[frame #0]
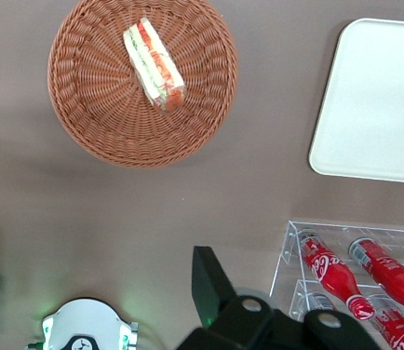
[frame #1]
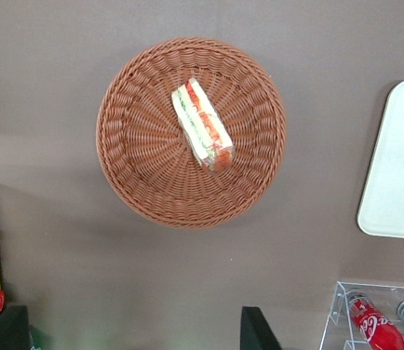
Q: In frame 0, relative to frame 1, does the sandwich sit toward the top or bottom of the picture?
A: top
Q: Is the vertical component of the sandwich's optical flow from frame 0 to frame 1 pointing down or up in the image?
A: down
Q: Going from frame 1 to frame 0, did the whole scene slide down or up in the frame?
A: up
